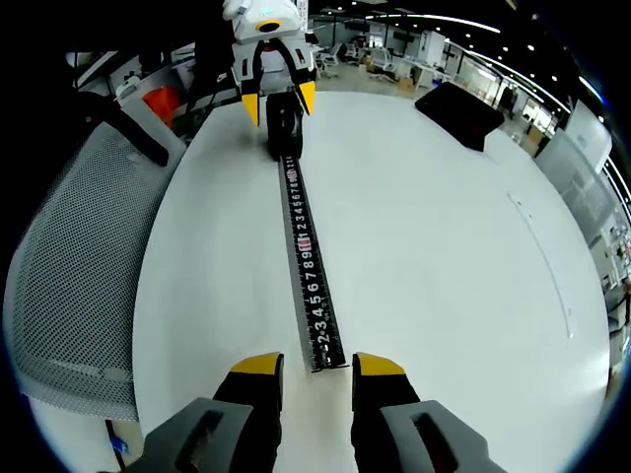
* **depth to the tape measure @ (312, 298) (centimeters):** 15.9
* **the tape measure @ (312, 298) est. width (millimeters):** 25
